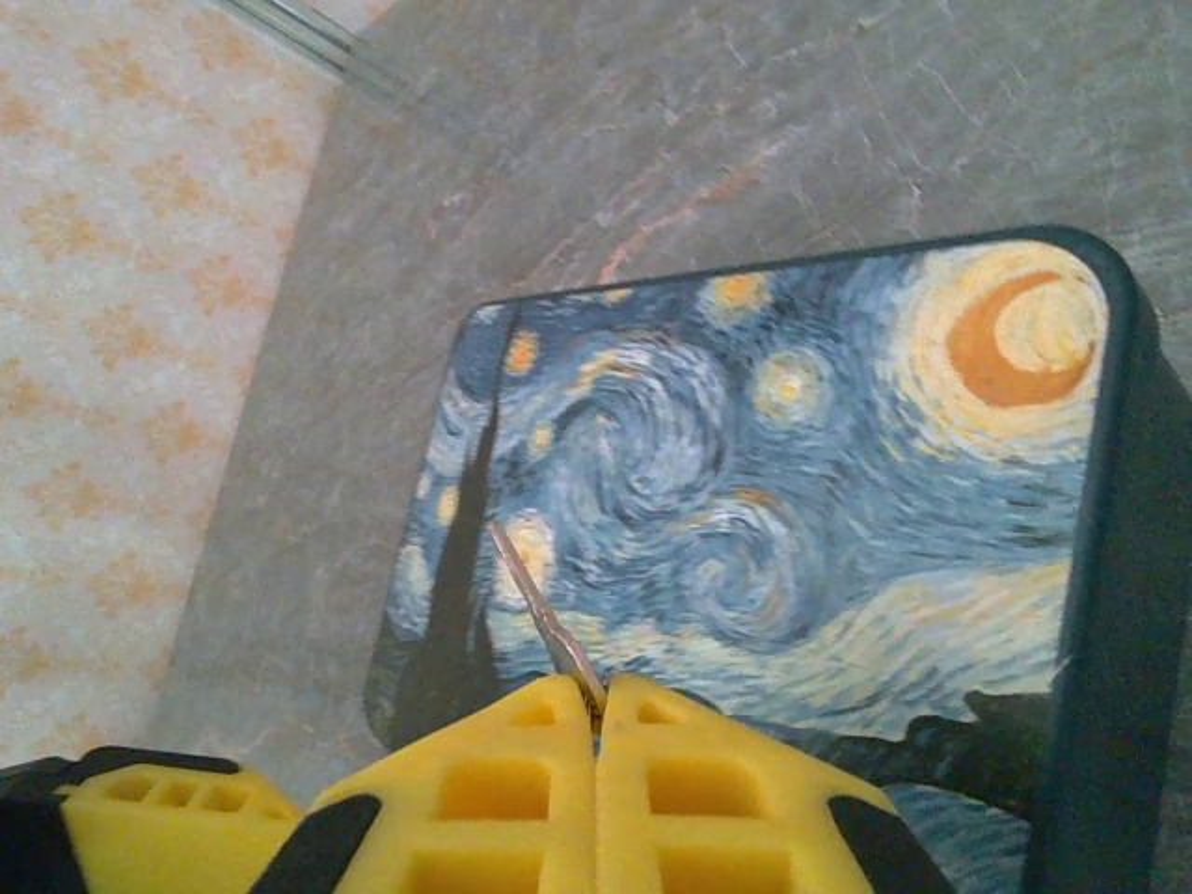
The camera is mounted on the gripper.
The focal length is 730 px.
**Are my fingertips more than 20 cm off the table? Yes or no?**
No.

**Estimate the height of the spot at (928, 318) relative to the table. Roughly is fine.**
7 cm.

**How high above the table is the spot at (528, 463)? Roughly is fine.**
8 cm.

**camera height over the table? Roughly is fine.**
18 cm.

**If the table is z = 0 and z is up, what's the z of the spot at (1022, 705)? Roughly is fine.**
7 cm.

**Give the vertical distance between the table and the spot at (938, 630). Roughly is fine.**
7 cm.

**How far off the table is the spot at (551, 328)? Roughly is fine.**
8 cm.

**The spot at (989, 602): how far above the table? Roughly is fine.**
7 cm.

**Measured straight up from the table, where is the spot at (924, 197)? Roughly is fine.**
0 cm.

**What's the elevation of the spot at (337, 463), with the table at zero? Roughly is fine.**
0 cm.

